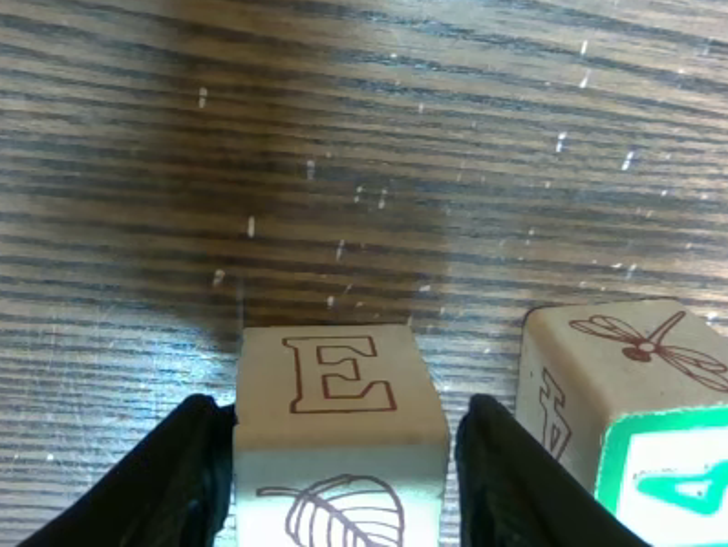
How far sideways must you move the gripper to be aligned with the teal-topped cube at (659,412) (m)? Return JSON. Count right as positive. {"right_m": 0.048}
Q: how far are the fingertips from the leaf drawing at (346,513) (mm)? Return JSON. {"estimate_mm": 16}
